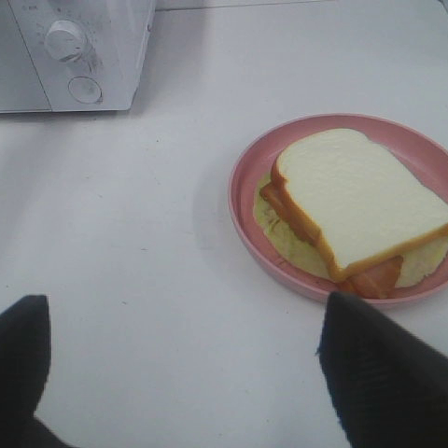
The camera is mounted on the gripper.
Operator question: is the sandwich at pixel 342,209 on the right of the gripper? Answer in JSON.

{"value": true}

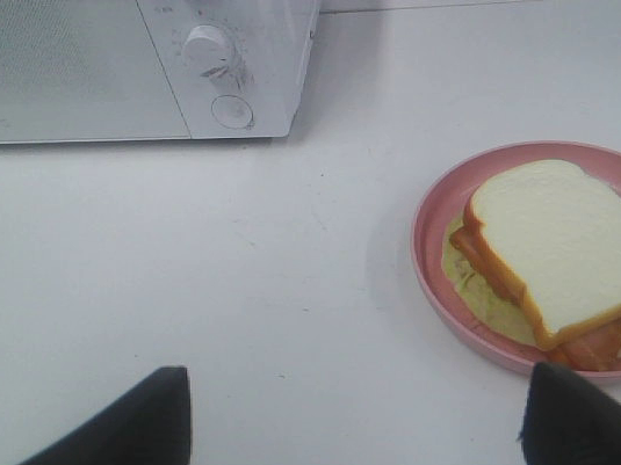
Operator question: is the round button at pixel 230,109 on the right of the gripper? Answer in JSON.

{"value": false}

